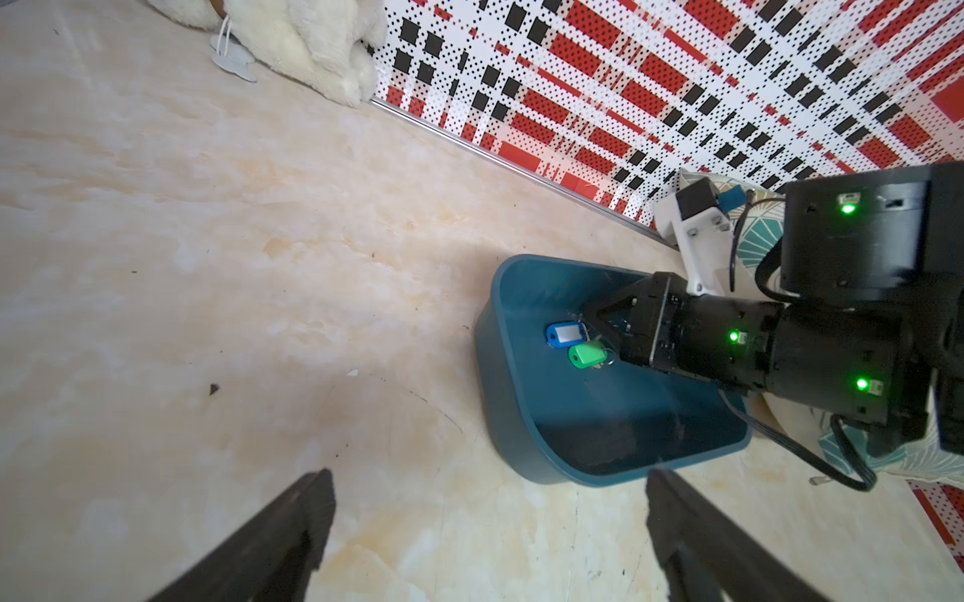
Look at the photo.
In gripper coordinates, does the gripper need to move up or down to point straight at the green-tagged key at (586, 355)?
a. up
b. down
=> b
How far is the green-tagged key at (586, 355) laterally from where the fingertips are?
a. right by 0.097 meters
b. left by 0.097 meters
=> a
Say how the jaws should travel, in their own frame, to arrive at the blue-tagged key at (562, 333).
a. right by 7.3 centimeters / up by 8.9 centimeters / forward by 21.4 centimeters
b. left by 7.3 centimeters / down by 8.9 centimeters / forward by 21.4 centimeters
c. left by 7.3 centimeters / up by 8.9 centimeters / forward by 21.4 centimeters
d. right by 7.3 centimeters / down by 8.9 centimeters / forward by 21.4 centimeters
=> d
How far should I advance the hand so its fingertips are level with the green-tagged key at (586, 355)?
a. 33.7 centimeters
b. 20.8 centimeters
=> b
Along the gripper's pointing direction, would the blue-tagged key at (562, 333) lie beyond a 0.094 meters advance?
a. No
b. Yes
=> b
